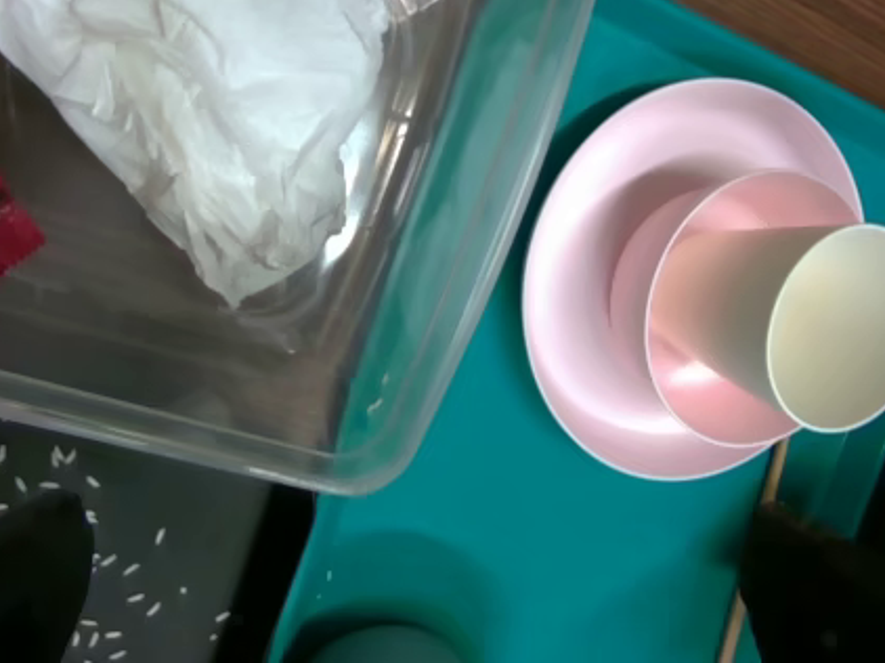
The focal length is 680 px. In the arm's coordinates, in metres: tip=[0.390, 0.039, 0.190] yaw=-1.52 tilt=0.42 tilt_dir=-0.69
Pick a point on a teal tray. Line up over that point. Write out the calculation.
Teal tray: at (554, 559)
Where the gripper would land: (280, 301)
Offset right in the picture ≈ 0.133 m
Offset up in the picture ≈ -0.136 m
Picture right, in the arm's axes = (cos(yaw), sin(yaw)) = (cos(-1.52), sin(-1.52)) = (0.051, -0.999)
Picture up, in the arm's axes = (-sin(yaw), cos(yaw)) = (0.999, 0.051)
Move = offset right · picture right + offset up · picture up = 0.133 · (0.051, -0.999) + (-0.136) · (0.999, 0.051) = (-0.129, -0.140) m
Goal = tip + move = (0.390, 0.039) + (-0.129, -0.140) = (0.261, -0.101) m
Distance to move = √((-0.129)² + (-0.140)²) = 0.190 m
Lined up before moving (within 0.02 m)? 0.190 ≥ 0.02, so no
